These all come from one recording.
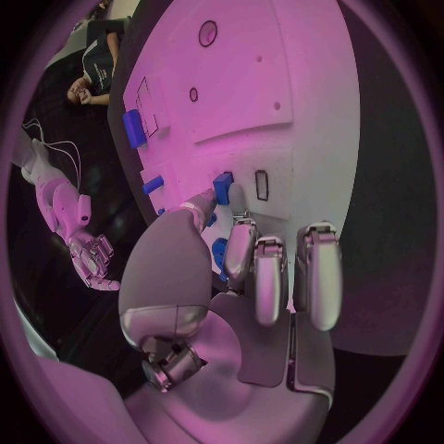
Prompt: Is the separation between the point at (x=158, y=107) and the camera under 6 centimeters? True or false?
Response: False.

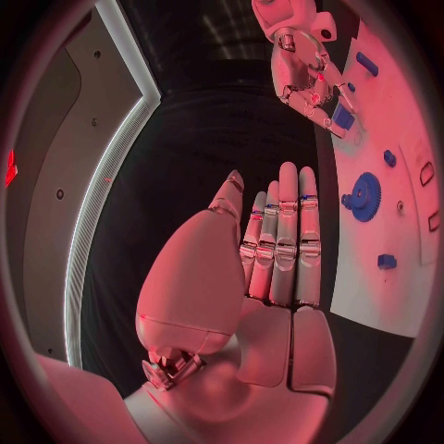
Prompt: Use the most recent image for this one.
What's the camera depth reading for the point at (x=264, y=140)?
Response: It's about 75.4 centimeters away.

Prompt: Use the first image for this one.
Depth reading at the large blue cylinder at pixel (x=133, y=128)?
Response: About 17.0 centimeters from the camera.

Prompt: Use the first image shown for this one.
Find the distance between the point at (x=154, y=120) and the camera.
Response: Roughly 13.4 centimeters from the viewpoint.

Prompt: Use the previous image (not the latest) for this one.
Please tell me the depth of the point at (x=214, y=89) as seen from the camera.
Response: Approximately 8.8 centimeters.

